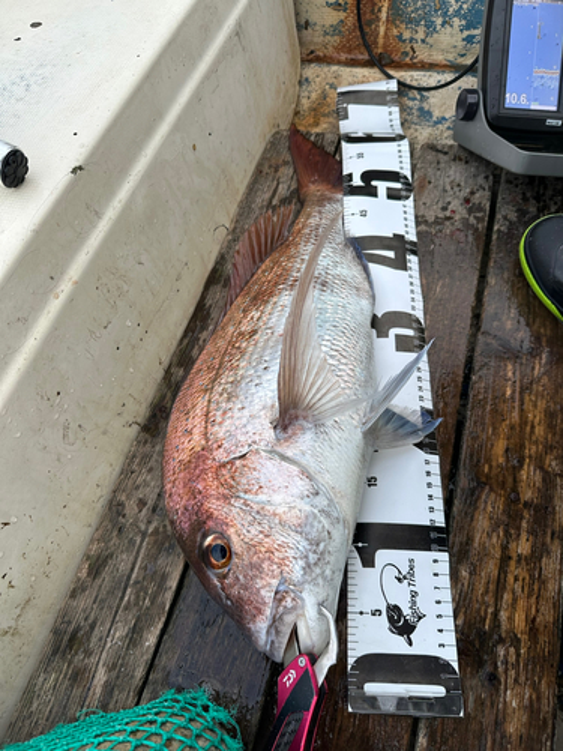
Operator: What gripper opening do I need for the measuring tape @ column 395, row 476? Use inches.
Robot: about 2.8 in
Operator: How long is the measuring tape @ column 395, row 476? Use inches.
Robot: about 27.6 in
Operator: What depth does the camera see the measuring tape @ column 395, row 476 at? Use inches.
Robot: about 30.0 in
